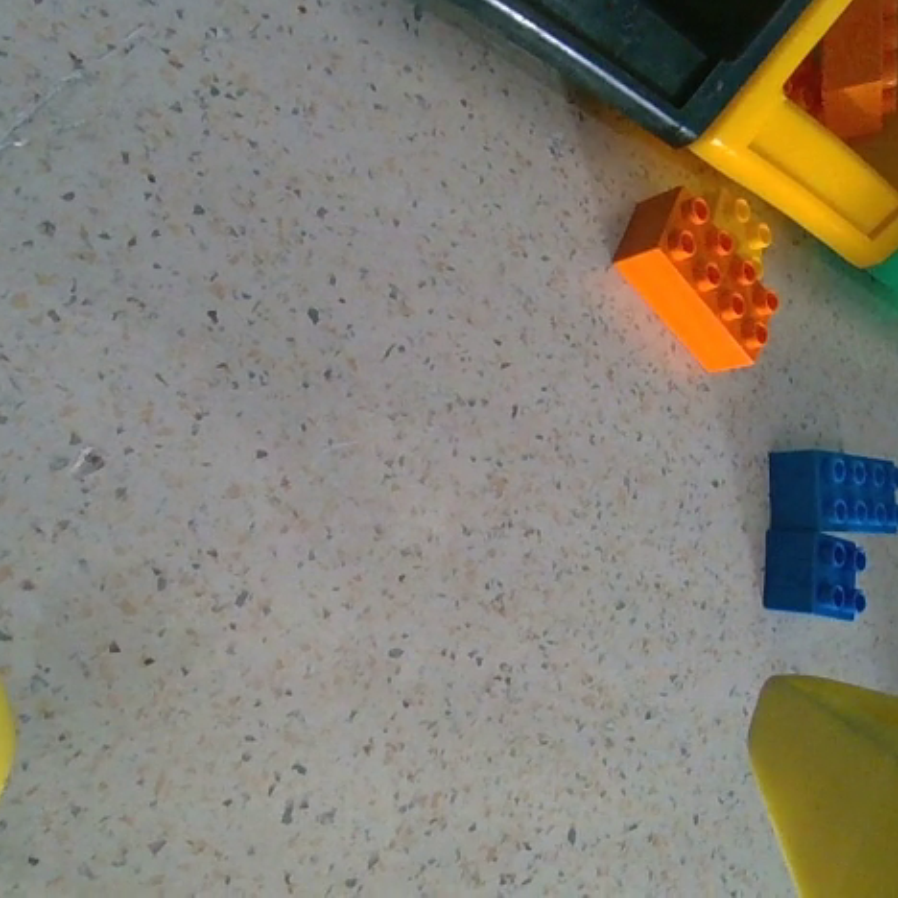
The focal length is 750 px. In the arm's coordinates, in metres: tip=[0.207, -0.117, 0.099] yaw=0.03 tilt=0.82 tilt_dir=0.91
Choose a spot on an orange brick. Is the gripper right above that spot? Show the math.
Orange brick: pixel (699, 279)
Where the gripper would land: (155, 630)
Gap right in the image ~ 0.175 m
Gap up in the image ~ 0.108 m
Image right, in the arm's axes = (cos(yaw), sin(yaw)) = (cos(0.03), sin(0.03)) = (1.000, 0.030)
Image up, in the arm's axes = (-sin(yaw), cos(yaw)) = (-0.030, 1.000)
Move = gap right * image right + gap up * image up = 0.175 * (1.000, 0.030) + 0.108 * (-0.030, 1.000) = (0.172, 0.113) m
New position = tip + move = (0.207, -0.117) + (0.172, 0.113) = (0.379, -0.004) m
Length of the move = sqrt(0.172**2 + 0.113**2) = 0.206 m
Lined up (within 0.02 m)? 0.206 >= 0.02, so no
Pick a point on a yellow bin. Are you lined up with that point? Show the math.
Yellow bin: pixel (801, 169)
Where the gripper would land: (155, 630)
Gap right in the image ~ 0.212 m
Gap up in the image ~ 0.150 m
Image right, in the arm's axes = (cos(yaw), sin(yaw)) = (cos(0.03), sin(0.03)) = (1.000, 0.030)
Image up, in the arm's axes = (-sin(yaw), cos(yaw)) = (-0.030, 1.000)
Move = gap right * image right + gap up * image up = 0.212 * (1.000, 0.030) + 0.150 * (-0.030, 1.000) = (0.207, 0.156) m
New position = tip + move = (0.207, -0.117) + (0.207, 0.156) = (0.414, 0.039) m
Length of the move = sqrt(0.207**2 + 0.156**2) = 0.259 m
Lined up (within 0.02 m)? 0.259 >= 0.02, so no
